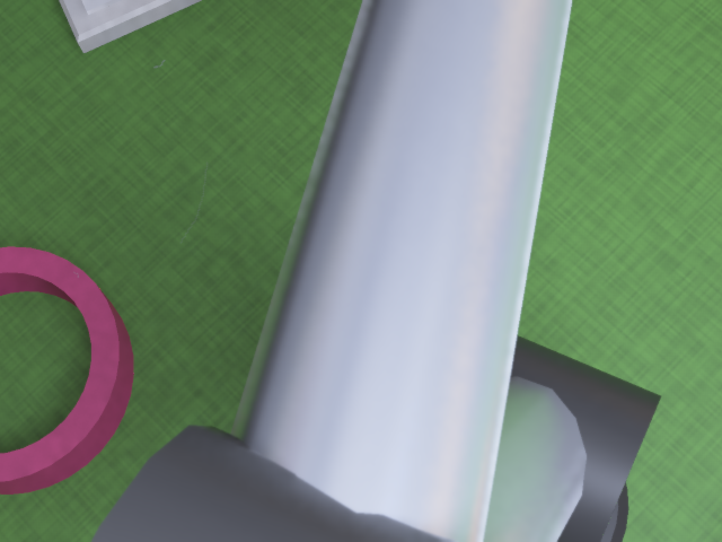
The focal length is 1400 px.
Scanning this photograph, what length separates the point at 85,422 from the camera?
21.66 inches

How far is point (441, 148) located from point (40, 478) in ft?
1.10

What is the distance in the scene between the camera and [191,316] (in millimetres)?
587

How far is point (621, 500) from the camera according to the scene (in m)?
0.51

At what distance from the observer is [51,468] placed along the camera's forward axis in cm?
54.9

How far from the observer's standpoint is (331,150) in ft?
0.92

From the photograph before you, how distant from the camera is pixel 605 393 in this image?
16.08 inches

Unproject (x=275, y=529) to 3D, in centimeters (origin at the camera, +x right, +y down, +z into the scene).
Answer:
(-1.3, 3.9, 21.0)

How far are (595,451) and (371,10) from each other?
155mm

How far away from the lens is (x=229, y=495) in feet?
0.70

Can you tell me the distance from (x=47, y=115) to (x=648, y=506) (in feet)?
1.02

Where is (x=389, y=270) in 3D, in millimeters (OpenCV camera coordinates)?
(5, 0, 250)

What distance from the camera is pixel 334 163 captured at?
274mm

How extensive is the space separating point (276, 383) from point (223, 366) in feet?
1.12

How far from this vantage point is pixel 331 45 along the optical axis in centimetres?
62.4

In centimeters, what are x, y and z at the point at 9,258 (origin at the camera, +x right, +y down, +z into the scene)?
(-14.5, -0.5, 57.7)
